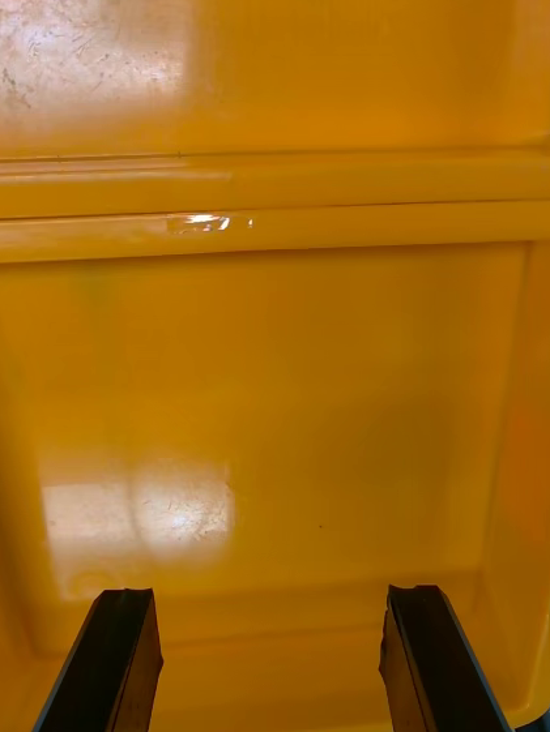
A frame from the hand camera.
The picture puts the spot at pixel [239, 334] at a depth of 269 millimeters.
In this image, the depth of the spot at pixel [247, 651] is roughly 339 millimeters.
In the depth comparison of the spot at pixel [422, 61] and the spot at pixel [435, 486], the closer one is the spot at pixel [422, 61].
